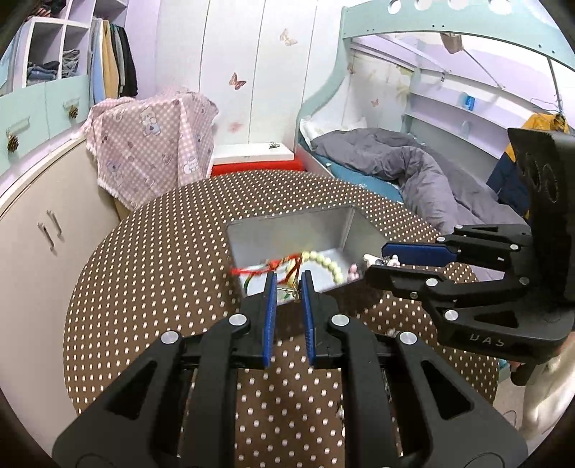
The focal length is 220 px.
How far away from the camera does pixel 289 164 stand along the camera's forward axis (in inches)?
58.67

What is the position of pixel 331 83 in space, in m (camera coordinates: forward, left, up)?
(1.491, -0.339, 1.102)

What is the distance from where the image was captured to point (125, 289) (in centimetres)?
19.0

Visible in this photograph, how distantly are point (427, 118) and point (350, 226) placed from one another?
2.02 meters

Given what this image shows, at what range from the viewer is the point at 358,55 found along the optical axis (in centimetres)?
139.4

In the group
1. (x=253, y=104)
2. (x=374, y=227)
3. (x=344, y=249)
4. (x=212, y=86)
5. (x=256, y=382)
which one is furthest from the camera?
(x=253, y=104)

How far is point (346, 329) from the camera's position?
0.07m

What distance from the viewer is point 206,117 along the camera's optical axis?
1.18m

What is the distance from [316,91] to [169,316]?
1.78 metres

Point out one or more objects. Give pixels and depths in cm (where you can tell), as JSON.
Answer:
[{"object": "grey metal box", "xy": [287, 234], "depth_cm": 23.1}, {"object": "red cord bracelet", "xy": [272, 265]}, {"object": "dotted tabletop", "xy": [151, 288], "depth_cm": 20.1}, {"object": "pale pink charm", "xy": [371, 258], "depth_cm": 16.2}]

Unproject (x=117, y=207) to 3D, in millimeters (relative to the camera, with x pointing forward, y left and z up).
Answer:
(887, 872, 78)

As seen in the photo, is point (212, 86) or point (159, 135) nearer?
point (159, 135)

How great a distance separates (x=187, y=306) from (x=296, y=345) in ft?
0.37

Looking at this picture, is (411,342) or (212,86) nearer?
(411,342)

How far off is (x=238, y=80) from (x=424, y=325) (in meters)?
1.67

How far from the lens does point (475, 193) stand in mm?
904

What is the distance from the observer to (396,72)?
1538mm

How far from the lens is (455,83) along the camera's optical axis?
47.49 inches
